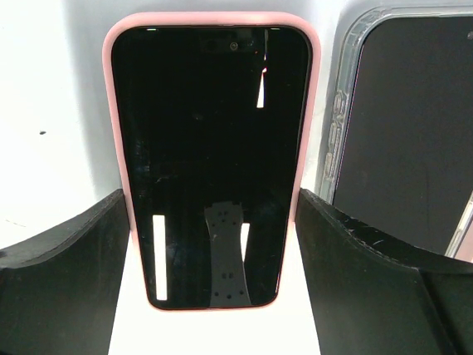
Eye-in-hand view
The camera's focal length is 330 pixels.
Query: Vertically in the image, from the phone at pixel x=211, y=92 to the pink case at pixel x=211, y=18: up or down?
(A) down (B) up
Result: B
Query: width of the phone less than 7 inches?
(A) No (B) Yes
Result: B
